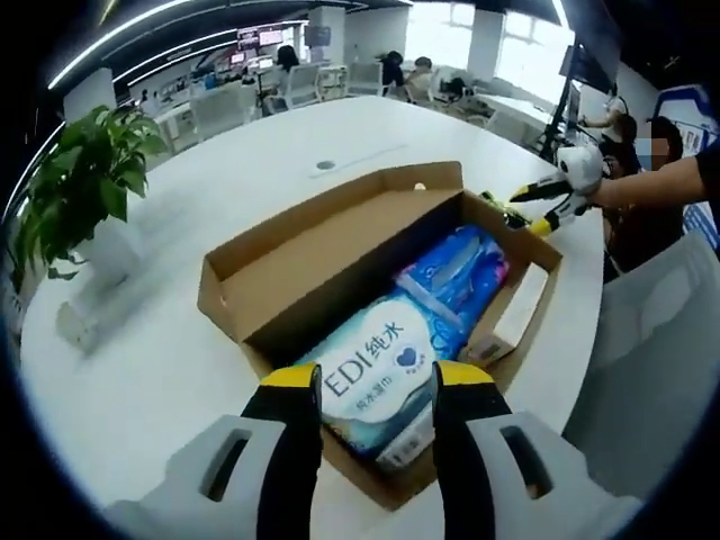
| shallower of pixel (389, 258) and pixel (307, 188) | Pixel (389, 258). |
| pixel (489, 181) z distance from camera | 0.476 m. |
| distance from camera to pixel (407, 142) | 0.587 m. |
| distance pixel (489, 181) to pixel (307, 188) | 0.395 m. |
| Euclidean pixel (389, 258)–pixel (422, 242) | 0.055 m. |
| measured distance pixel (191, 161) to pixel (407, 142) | 0.666 m. |
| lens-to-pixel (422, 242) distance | 0.263 m. |
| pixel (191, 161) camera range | 0.548 m. |
